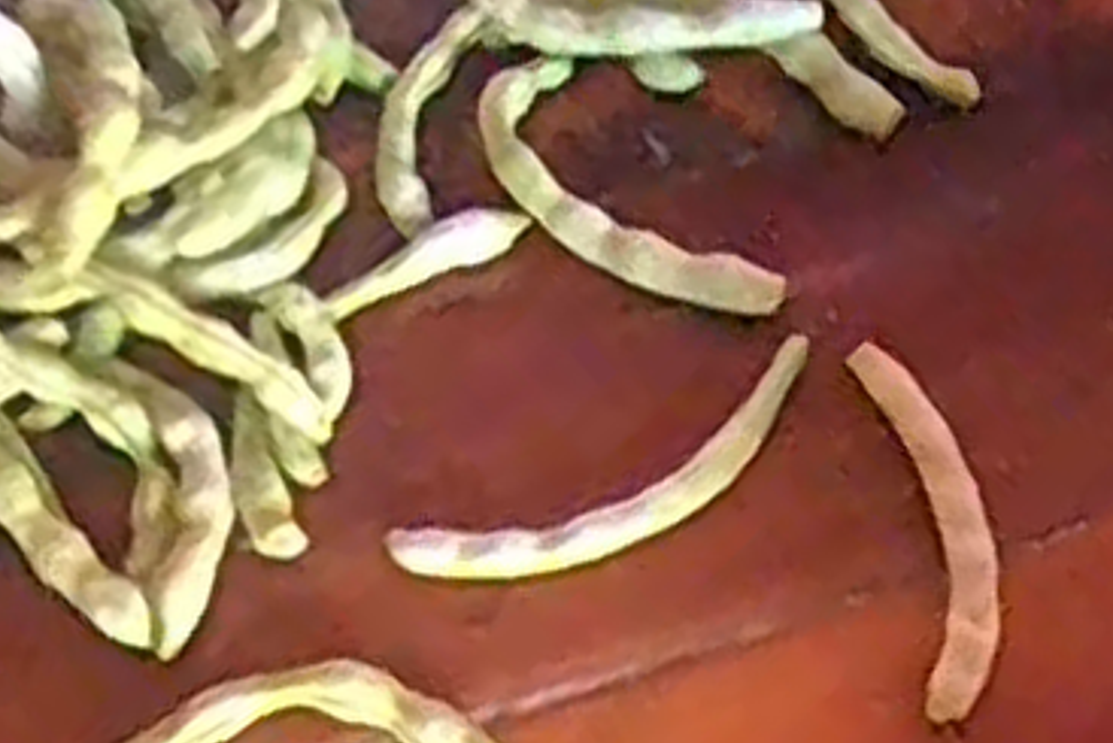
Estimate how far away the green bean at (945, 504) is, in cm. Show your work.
Edge pixels: (870, 342), (957, 727)
True size ≈ 11.6 cm
Size in pixels = sqrt((957 - 870)^2 + (727 - 342)^2) = 395 px
Focal length ≈ 1960 px
Depth = focal length * true size / size in pixels = 1960 * 11.6 / 395 = 57.6 cm
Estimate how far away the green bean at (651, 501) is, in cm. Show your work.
Edge pixels: (390, 558), (809, 352)
True size ≈ 14.0 cm
Size in pixels = sqrt((809 - 390)^2 + (558 - 352)^2) = 467 px
Depth = focal length * true size / size in pixels = 1960 * 14.0 / 467 = 58.8 cm
